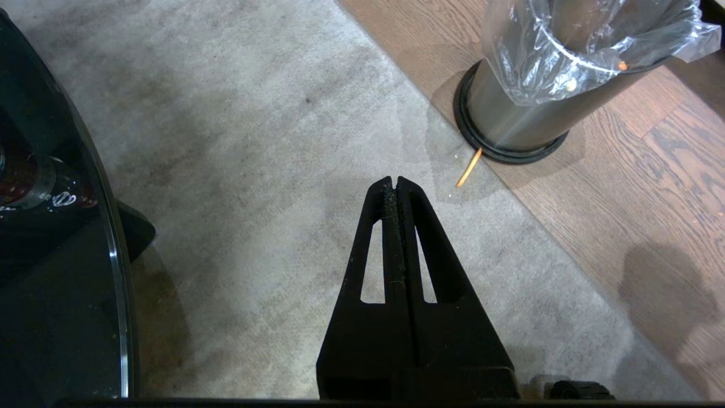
> Depth of pixel <73, 58> from the viewer? Tell me briefly.
Close to 30.7 inches.
> Which has the lower depth value, pixel <515, 353> or pixel <187, 89>? Tell me briefly.
I'd say pixel <515, 353>.
> How far off is pixel <109, 285> from whoever took this picture? Tell me briefly.
Maybe 10.4 inches.
> Estimate depth: pixel <563, 271>. Tell me briefly.
Roughly 27.3 inches from the viewpoint.
> Say whether pixel <167, 170> is located less than 50 inches from the camera that shot this. Return a boolean.
true
> How far does the camera sit from pixel <540, 324>? Tell me briefly.
It's roughly 26.5 inches from the lens.
